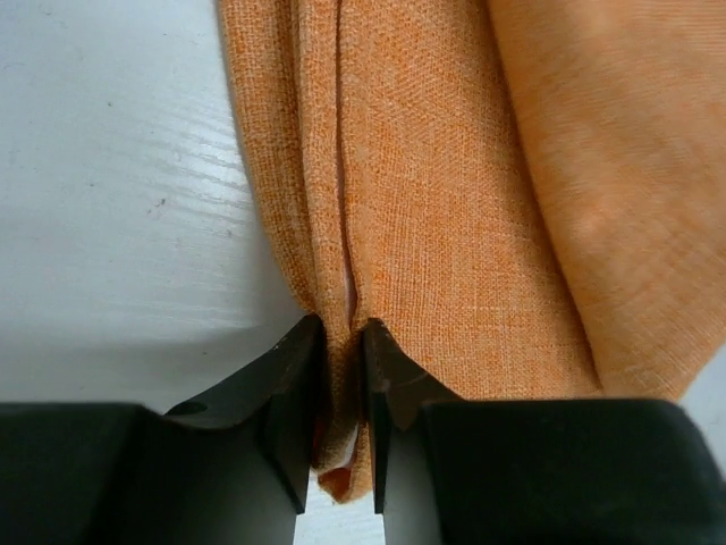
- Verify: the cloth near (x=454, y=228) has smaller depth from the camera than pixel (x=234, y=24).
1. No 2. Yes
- 1. No
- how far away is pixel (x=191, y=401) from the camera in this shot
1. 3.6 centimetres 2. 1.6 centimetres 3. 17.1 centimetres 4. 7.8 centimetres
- 4. 7.8 centimetres
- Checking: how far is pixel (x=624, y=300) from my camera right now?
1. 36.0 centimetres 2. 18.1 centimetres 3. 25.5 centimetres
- 2. 18.1 centimetres
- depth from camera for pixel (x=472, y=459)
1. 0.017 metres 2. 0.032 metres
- 2. 0.032 metres
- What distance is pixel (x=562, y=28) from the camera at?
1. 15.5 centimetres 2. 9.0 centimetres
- 1. 15.5 centimetres
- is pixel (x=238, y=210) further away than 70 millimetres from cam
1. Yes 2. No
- 1. Yes
